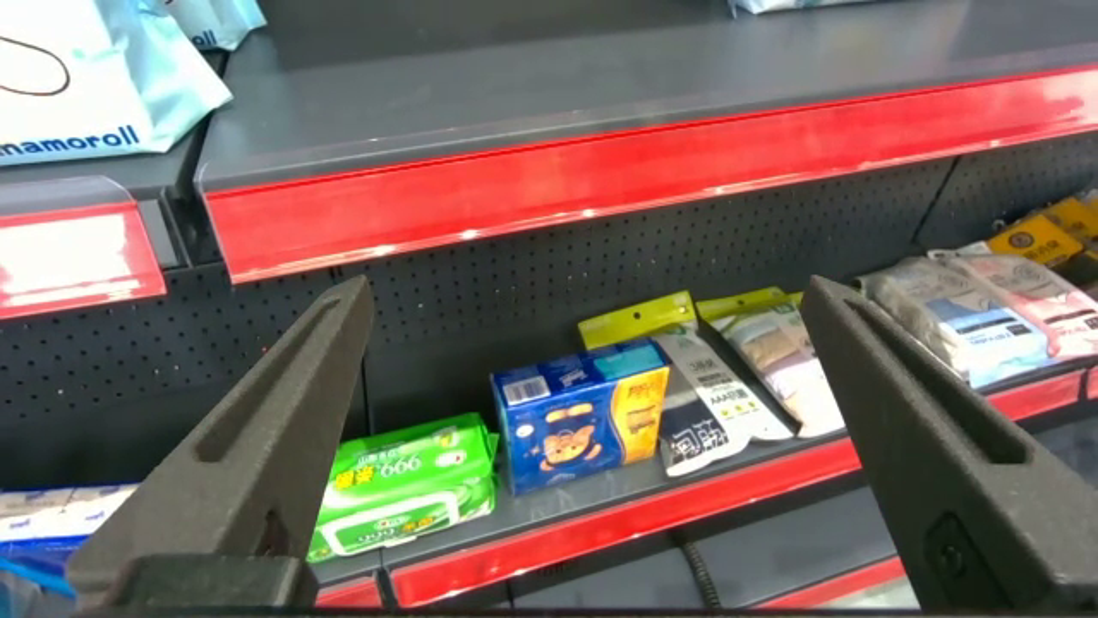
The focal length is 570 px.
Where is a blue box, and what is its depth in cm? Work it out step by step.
Location: (577, 402)
Opposite edges: (503, 434), (663, 395)
Size in pixels = √((663 − 503)² + (434 − 395)²) = 165 px
True size ≈ 15.7 cm
Distance from the camera = focal length × true size ÷ size in pixels = 570 × 15.7 ÷ 165 = 54.2 cm
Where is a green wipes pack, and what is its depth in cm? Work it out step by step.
Location: (409, 481)
Opposite edges: (387, 434), (411, 538)
Size in pixels = √((411 − 387)² + (538 − 434)²) = 107 px
True size ≈ 9.8 cm
Distance from the camera = focal length × true size ÷ size in pixels = 570 × 9.8 ÷ 107 = 52.2 cm
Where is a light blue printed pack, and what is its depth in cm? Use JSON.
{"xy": [112, 84], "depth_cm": 23.7}
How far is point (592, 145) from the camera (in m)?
0.271
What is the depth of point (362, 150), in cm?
25.2
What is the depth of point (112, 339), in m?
0.562
